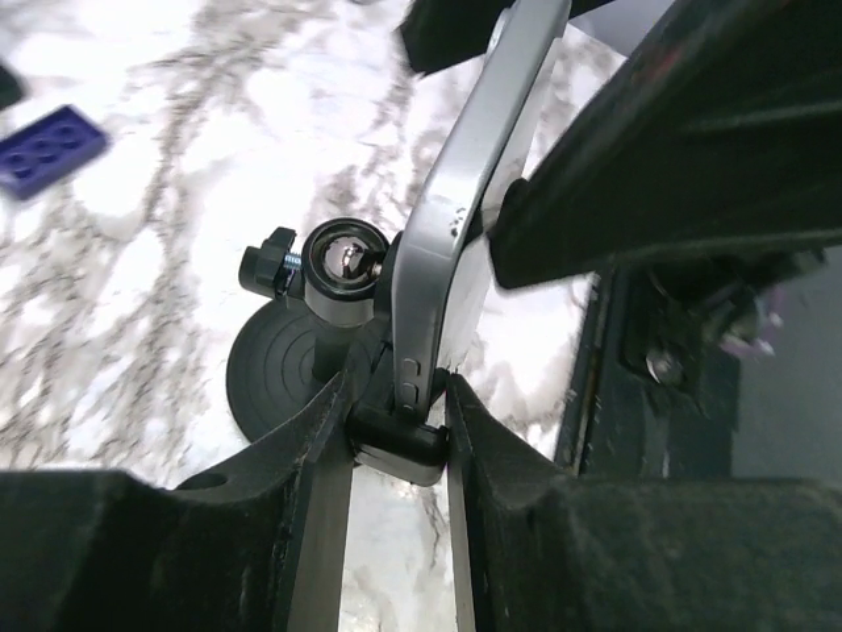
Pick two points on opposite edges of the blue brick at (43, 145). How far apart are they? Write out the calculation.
Physical span: about 3.6 cm
Opposite edges: (31, 124), (63, 177)
Apparent span = sqrt((63 - 31)^2 + (177 - 124)^2) = 62 px
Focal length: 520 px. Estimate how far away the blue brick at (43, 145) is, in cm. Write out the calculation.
Distance = focal length * physical span / apparent span = 520 * 3.6 / 62 = 30.2 cm
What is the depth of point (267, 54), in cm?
39.4
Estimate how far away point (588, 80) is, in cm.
51.0
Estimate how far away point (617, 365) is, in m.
0.40
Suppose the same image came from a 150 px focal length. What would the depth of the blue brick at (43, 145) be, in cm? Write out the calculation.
Distance = focal length * physical span / apparent span = 150 * 3.6 / 62 = 8.7 cm
